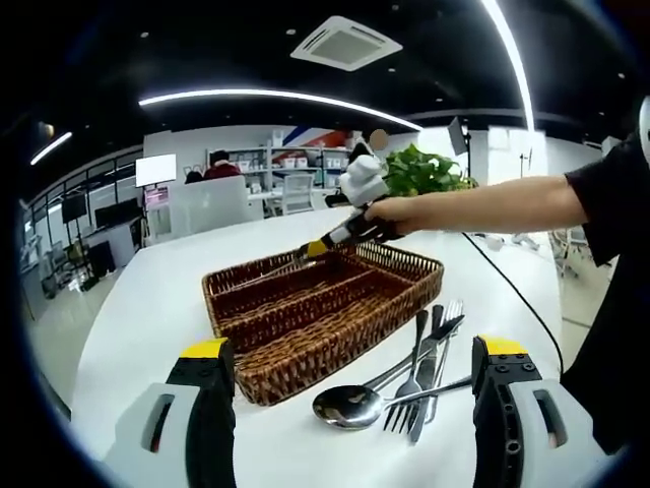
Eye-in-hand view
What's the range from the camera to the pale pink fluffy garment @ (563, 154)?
I can't see the pale pink fluffy garment here.
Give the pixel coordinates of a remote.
I'd need a view that shows the remote, and this one doesn't.
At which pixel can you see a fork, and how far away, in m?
(409, 390), 0.17 m
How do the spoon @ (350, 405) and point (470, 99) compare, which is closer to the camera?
Looks like the spoon @ (350, 405).
